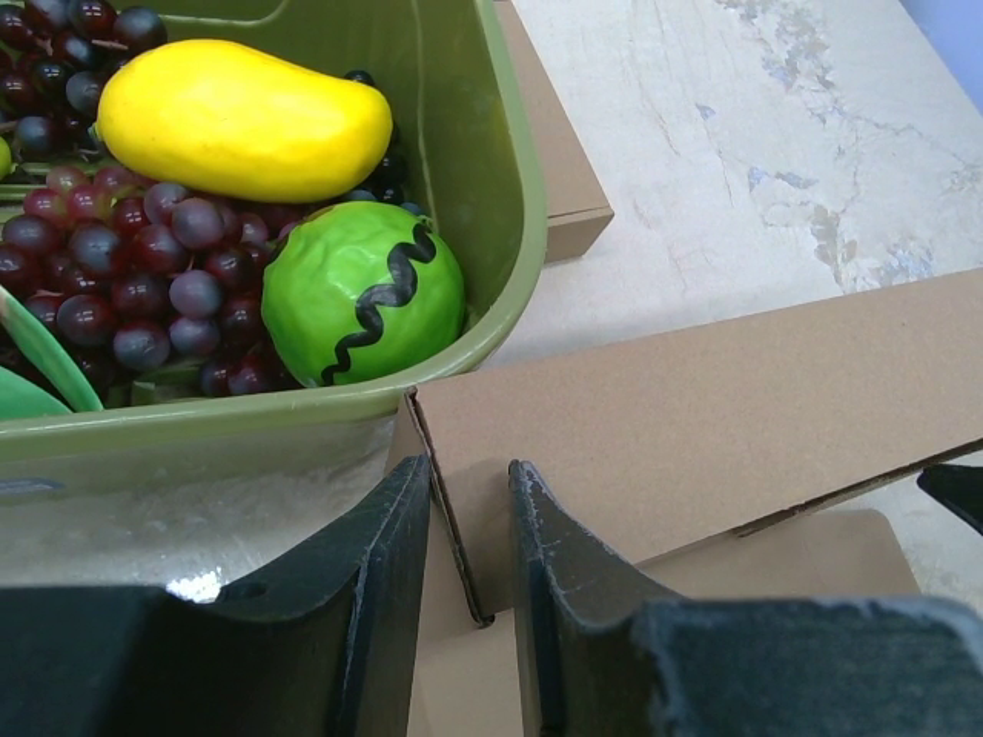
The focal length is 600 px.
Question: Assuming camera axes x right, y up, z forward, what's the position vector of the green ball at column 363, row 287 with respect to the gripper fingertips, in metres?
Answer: -0.041, 0.055, 0.063

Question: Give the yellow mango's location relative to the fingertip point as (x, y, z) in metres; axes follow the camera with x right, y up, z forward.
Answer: -0.112, 0.129, 0.091

